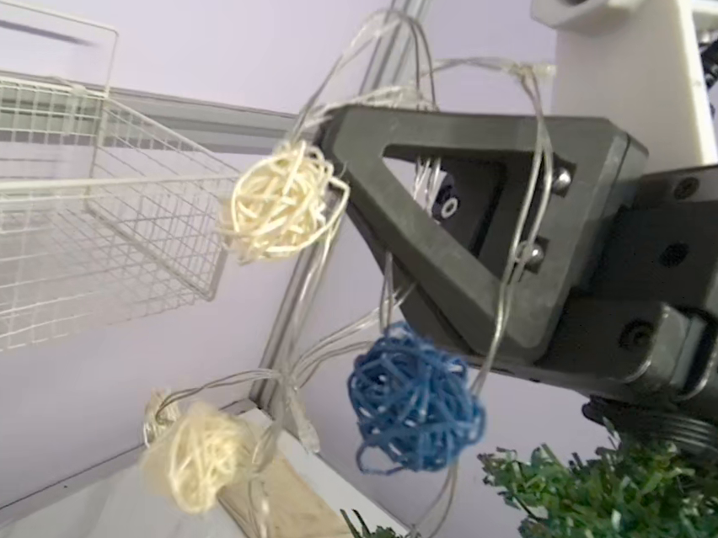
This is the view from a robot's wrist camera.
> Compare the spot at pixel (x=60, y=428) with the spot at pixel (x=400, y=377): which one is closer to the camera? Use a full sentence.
Weighing the spot at pixel (x=60, y=428) against the spot at pixel (x=400, y=377) for camera distance, the nearer is the spot at pixel (x=400, y=377).
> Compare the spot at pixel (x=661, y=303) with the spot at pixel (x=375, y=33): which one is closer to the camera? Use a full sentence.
Weighing the spot at pixel (x=661, y=303) against the spot at pixel (x=375, y=33) for camera distance, the nearer is the spot at pixel (x=661, y=303).
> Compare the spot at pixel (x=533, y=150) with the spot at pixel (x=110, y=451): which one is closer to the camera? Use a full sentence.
Weighing the spot at pixel (x=533, y=150) against the spot at pixel (x=110, y=451) for camera distance, the nearer is the spot at pixel (x=533, y=150).
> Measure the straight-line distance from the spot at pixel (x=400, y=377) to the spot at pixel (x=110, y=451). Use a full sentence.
distance from the spot at pixel (x=400, y=377) to the spot at pixel (x=110, y=451) is roughly 23.9 inches
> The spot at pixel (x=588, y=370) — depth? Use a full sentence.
The camera's distance to the spot at pixel (x=588, y=370) comes out to 6.6 inches.
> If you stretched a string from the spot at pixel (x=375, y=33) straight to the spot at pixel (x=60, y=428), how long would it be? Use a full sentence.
The spot at pixel (x=375, y=33) and the spot at pixel (x=60, y=428) are 21.6 inches apart.
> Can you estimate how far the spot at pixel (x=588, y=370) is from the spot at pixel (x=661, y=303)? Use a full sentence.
The vector from the spot at pixel (x=661, y=303) to the spot at pixel (x=588, y=370) has a length of 0.8 inches.
